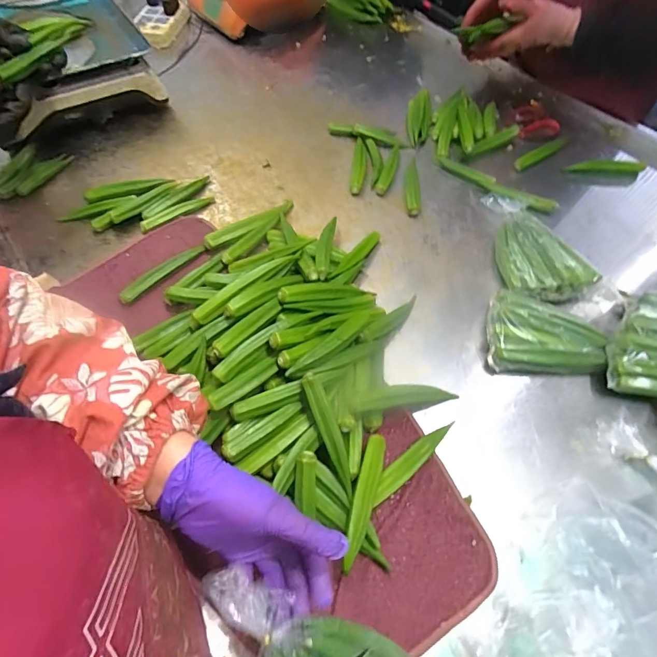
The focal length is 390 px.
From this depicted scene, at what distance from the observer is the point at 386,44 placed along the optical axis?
970 mm

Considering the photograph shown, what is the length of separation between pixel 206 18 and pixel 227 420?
1.029m

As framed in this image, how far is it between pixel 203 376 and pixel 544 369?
1.400ft

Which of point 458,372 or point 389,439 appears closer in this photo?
point 389,439

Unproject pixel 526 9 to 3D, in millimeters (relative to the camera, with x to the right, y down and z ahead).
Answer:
(342, -551, 680)

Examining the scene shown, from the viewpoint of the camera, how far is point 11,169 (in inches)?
26.59

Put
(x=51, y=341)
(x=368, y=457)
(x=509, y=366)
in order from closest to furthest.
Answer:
(x=51, y=341) < (x=368, y=457) < (x=509, y=366)

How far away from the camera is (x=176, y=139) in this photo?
0.785 meters

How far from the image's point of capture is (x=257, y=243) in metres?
0.614

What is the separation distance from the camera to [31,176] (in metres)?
0.662

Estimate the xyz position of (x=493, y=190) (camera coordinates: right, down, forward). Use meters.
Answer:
(0.286, -0.240, 0.685)

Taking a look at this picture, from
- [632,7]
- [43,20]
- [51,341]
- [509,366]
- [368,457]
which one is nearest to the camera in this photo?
[51,341]

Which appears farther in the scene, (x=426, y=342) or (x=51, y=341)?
(x=426, y=342)

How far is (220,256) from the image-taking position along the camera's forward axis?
0.588 m

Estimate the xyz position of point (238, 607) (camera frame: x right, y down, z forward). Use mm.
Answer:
(-66, 203, 287)

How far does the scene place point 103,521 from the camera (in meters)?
0.212

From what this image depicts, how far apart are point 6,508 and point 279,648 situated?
0.228 meters

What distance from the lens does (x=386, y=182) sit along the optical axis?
0.700 meters

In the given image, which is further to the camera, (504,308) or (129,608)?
(504,308)

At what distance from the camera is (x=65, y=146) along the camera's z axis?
715mm

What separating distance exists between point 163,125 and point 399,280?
22.94 inches

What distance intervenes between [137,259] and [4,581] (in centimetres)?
52.9

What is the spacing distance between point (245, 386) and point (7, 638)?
28.8 centimetres
